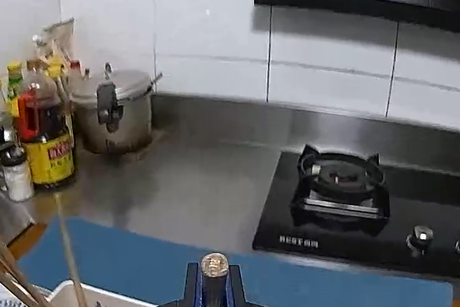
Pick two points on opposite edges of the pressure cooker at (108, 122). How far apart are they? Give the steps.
True size ≈ 22.7 cm
Endpoints: (105, 153), (115, 69)
Size in pixels = √((115 - 105)² + (153 - 69)²) = 85 px
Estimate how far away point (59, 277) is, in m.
0.560
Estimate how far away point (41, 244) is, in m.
0.625
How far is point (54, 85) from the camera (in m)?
0.807
